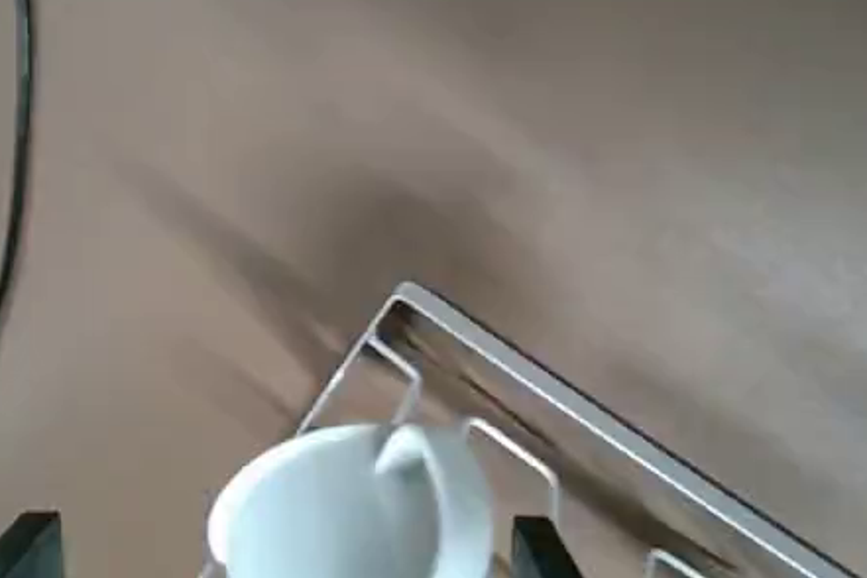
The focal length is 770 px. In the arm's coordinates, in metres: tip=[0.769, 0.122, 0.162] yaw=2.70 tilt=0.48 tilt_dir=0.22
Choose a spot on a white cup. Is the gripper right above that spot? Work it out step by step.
White cup: at (352, 535)
Going straight down, the gripper lands at: (470, 263)
Error right in the picture ≈ 0.006 m (measured in the arm's xy plane; from this camera angle, the point appears left of the landing spot)
Error up in the picture ≈ -0.016 m
Picture right, in the arm's axes = (cos(yaw), sin(yaw)) = (cos(2.70), sin(2.70)) = (-0.904, 0.427)
Picture up, in the arm's axes = (-sin(yaw), cos(yaw)) = (-0.427, -0.904)
Move = error right · picture right + error up · picture up = 0.006 · (-0.904, 0.427) + (-0.016) · (-0.427, -0.904) = (0.001, 0.017) m
New position = tip + move = (0.769, 0.122) + (0.001, 0.017) = (0.770, 0.139) m
Distance to move = √(0.001² + 0.017²) = 0.017 m
Lined up (within 0.02 m)? 0.017 < 0.02, so yes
